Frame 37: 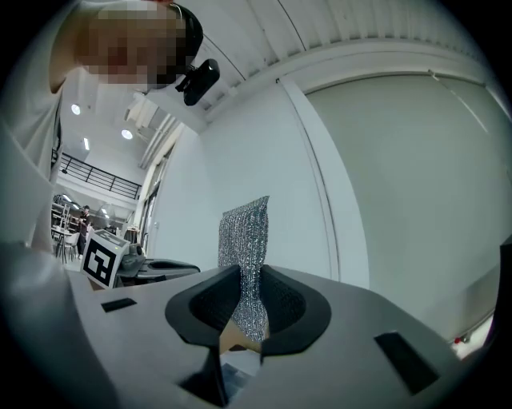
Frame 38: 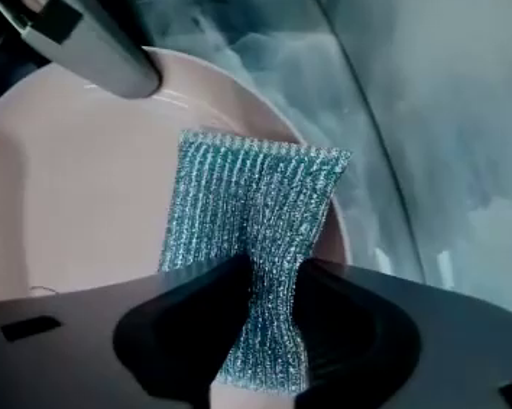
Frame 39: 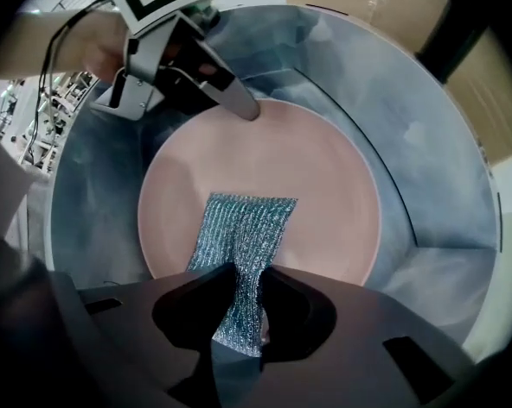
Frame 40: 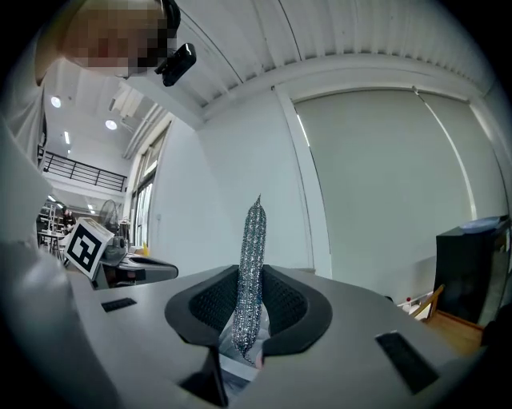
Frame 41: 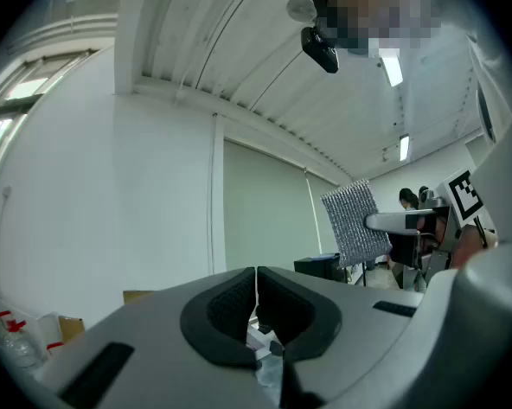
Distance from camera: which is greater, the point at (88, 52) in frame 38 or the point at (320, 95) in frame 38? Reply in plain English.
The farther one is the point at (320, 95) in frame 38.
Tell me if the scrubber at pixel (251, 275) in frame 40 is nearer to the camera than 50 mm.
no
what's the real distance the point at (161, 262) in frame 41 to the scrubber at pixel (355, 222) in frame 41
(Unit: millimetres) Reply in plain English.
About 963 mm.
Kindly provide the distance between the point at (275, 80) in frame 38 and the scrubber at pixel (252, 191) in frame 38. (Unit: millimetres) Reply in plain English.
Around 90 mm, point to point.
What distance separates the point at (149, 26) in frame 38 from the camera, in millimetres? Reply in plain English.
It's roughly 135 mm from the lens.
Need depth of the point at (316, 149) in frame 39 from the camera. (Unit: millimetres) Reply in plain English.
Depth: 134 mm.
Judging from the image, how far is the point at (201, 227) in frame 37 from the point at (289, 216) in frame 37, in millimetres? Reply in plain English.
I'd say 620 mm.
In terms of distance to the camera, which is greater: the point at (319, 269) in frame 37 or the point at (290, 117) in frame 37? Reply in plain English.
The point at (290, 117) in frame 37 is further.
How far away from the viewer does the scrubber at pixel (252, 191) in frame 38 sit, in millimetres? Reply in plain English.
116 mm from the camera.
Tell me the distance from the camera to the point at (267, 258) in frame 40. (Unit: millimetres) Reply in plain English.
It's roughly 748 mm from the lens.
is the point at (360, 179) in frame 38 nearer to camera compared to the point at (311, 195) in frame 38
no
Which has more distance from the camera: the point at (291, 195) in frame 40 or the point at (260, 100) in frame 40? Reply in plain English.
The point at (260, 100) in frame 40.
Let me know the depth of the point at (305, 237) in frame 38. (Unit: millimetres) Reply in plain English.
About 106 mm from the camera.
